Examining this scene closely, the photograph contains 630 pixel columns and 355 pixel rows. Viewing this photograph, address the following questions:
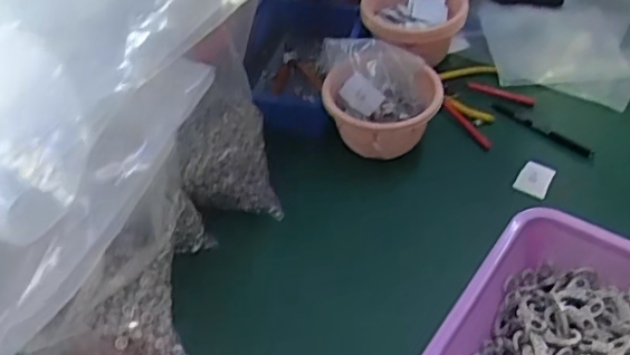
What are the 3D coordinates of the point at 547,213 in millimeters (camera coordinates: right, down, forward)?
(246, 38, 671)

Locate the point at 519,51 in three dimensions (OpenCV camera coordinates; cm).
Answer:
(32.3, -19.8, 100.0)

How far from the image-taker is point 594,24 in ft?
3.39

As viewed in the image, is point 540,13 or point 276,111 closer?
point 276,111

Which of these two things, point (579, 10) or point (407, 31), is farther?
point (579, 10)

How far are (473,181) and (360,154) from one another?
0.16 meters

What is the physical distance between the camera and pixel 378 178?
86.6cm

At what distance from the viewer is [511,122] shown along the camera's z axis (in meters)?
0.91

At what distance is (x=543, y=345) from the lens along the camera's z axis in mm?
611

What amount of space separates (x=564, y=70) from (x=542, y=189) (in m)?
0.25

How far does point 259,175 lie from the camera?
812 millimetres

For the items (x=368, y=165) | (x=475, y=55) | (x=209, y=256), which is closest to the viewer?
(x=209, y=256)

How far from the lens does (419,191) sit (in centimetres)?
86.9

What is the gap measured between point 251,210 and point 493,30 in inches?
20.72

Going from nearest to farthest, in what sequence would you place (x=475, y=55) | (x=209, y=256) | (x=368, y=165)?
1. (x=209, y=256)
2. (x=368, y=165)
3. (x=475, y=55)

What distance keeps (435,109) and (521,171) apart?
145 mm

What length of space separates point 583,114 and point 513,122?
0.11 meters

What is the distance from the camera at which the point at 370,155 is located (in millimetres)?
864

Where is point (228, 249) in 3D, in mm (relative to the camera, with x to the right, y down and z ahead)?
(-108, 90, 791)

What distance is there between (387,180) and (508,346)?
0.30 meters

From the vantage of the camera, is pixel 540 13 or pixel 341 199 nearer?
pixel 341 199

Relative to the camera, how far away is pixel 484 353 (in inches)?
24.95

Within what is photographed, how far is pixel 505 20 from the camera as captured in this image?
3.468ft
